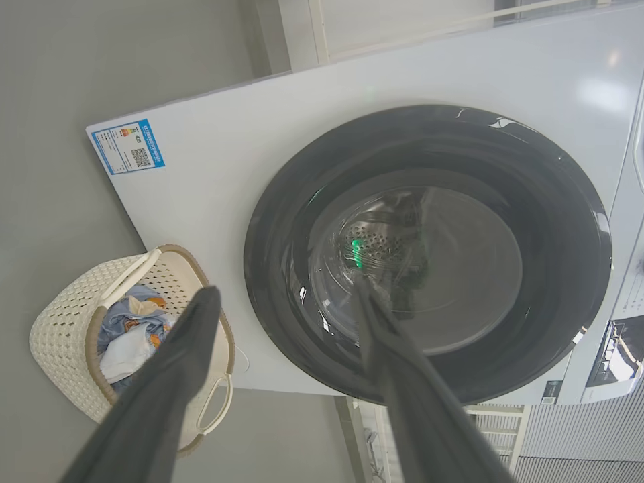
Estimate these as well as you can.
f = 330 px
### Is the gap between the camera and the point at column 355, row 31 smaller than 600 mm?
nope

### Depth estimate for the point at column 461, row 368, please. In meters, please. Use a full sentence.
The point at column 461, row 368 has a depth from the camera of 0.545 m.

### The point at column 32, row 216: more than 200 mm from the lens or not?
yep

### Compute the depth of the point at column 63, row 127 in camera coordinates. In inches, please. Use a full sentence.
Seen from the camera, the point at column 63, row 127 lies at a depth of 17.5 in.

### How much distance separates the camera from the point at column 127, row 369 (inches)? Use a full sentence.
The point at column 127, row 369 sits 17.2 in from the camera.

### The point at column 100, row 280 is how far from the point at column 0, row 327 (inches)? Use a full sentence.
Measured point to point, the point at column 0, row 327 and the point at column 100, row 280 are 4.6 in apart.

